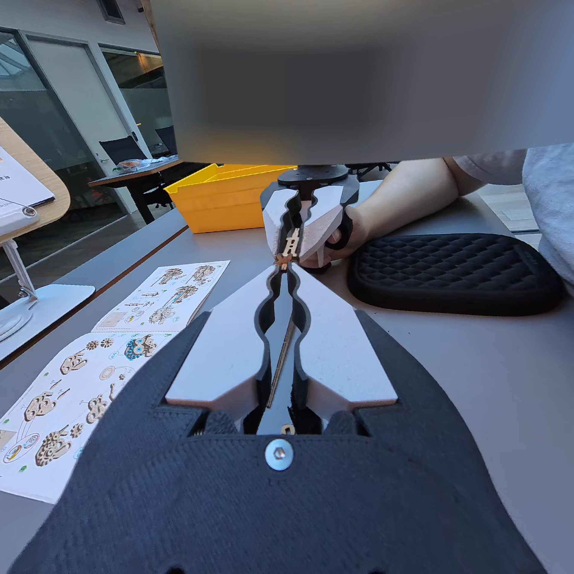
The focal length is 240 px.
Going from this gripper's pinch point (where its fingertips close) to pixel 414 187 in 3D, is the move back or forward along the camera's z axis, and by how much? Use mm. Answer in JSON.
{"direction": "forward", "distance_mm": 187}

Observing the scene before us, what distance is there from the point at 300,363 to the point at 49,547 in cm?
6.0

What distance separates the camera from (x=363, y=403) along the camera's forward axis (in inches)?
2.50

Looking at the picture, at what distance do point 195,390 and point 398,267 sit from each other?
252 millimetres

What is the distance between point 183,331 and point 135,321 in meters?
0.27

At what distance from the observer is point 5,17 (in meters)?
2.86

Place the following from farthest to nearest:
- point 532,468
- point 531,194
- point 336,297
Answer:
1. point 531,194
2. point 532,468
3. point 336,297

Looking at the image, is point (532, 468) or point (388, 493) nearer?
point (388, 493)

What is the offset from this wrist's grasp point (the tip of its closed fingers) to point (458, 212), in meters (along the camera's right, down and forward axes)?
(0.263, -0.099, 0.215)

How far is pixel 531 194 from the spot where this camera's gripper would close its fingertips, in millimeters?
248

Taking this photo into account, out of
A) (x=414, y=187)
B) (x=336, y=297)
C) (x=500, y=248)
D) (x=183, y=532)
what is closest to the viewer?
(x=183, y=532)

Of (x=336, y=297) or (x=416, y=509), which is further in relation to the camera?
(x=336, y=297)

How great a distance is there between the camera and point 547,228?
0.21m

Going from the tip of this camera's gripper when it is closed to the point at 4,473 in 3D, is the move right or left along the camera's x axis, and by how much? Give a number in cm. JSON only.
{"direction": "left", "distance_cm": 21.7}

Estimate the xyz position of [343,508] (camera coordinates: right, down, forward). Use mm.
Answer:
(10, 40, 43)

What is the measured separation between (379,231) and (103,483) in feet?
1.15

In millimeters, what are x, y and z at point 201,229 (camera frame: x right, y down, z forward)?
(-182, -123, 516)

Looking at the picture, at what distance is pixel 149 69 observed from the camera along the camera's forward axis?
468.0 cm

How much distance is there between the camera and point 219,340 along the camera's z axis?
0.08m

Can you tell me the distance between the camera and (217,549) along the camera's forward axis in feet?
0.13

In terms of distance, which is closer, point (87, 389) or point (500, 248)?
point (87, 389)

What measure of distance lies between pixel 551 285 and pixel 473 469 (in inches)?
9.40

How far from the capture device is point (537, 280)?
0.21m

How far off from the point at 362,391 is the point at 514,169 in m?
0.37

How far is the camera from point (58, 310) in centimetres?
37.0

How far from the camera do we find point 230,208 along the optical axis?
1.522 feet

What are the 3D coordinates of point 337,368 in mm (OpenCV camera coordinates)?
(15, 24, 73)
